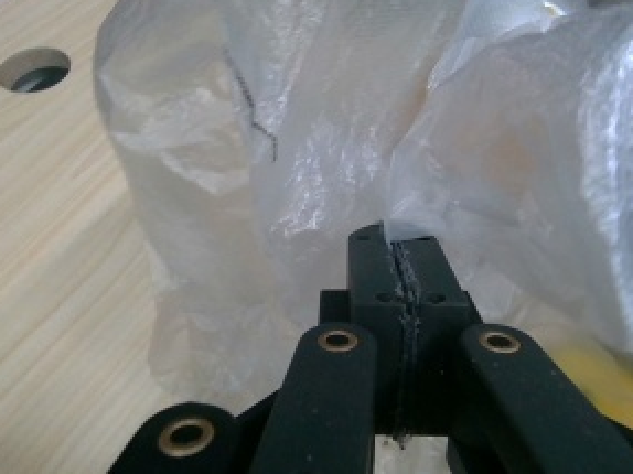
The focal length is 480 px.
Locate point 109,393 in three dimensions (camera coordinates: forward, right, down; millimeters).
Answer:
(244, -103, 78)

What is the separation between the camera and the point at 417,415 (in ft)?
0.27

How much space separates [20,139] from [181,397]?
0.21 m

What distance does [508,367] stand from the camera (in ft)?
0.21

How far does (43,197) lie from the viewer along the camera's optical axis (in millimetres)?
305

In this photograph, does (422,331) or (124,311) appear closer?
(422,331)

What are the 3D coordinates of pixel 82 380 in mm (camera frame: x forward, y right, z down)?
(248, -117, 72)

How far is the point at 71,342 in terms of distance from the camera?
0.26 meters

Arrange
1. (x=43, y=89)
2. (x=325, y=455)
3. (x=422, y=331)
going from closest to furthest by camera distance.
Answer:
(x=325, y=455) < (x=422, y=331) < (x=43, y=89)

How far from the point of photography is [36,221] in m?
0.30

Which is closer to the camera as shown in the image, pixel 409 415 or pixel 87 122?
pixel 409 415

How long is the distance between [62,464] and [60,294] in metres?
0.09

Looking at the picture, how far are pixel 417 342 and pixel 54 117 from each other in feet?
1.12

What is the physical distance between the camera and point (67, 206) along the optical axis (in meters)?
0.30

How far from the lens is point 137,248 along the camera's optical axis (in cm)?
28.6

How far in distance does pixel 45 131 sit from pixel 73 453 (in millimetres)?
212

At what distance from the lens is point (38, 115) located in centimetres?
34.0

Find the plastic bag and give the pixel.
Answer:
[320,135]
